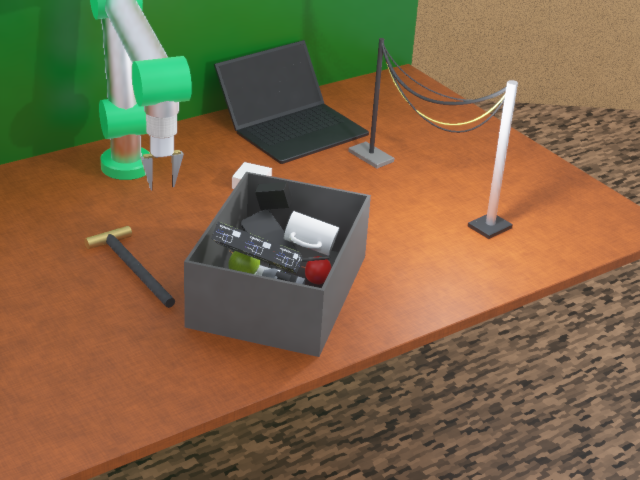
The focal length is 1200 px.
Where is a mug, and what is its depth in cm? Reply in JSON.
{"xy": [311, 233], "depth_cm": 264.3}
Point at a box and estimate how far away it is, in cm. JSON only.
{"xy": [257, 247], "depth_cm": 247.9}
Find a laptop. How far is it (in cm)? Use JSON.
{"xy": [282, 104], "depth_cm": 338.5}
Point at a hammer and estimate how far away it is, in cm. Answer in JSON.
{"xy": [130, 260], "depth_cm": 271.7}
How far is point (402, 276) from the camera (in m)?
2.766
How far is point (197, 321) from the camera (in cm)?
254.0
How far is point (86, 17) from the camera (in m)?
3.025
